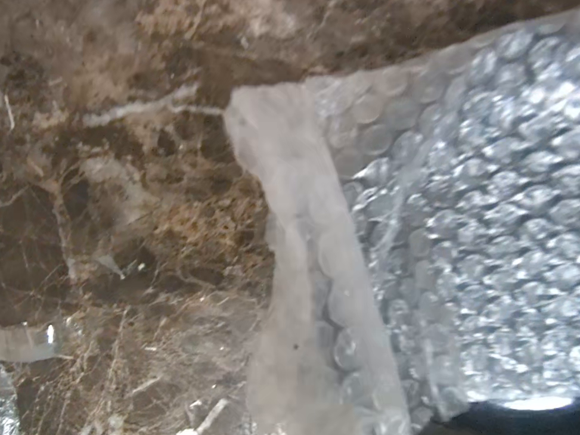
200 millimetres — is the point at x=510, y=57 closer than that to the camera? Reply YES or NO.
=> YES.
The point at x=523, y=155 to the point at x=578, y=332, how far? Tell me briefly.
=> ~59 millimetres
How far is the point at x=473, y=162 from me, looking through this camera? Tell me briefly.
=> Somewhere near 140 millimetres.
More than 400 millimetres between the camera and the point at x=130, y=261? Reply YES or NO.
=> NO.
